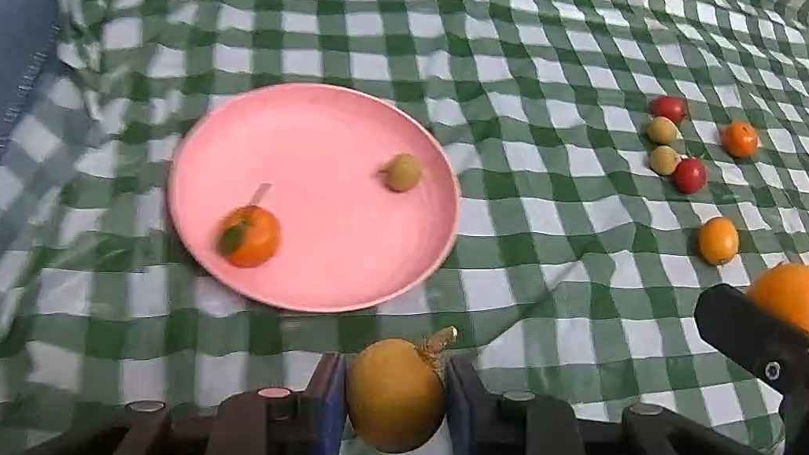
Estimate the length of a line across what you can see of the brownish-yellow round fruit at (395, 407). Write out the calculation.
Real size: about 2.8 cm
Edge pixels: (395, 338), (395, 453)
Size in the image = 453 - 338 = 115 px
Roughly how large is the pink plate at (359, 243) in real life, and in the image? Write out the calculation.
Real size: about 19.9 cm
Edge pixels: (168, 198), (458, 198)
Size in the image = 458 - 168 = 290 px
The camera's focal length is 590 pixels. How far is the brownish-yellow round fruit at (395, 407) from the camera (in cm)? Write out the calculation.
Distance = focal length * real size / size in the image = 590 * 2.8 / 115 = 14.4 cm
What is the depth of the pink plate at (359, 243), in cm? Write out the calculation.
Distance = focal length * real size / size in the image = 590 * 19.9 / 290 = 40.5 cm
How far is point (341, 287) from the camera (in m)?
0.375
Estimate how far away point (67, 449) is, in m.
0.077
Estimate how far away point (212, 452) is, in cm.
8.0
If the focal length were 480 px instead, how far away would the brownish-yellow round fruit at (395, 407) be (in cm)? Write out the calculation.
Distance = focal length * real size / size in the image = 480 * 2.8 / 115 = 11.7 cm
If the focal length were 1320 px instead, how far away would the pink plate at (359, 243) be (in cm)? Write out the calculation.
Distance = focal length * real size / size in the image = 1320 * 19.9 / 290 = 90.6 cm
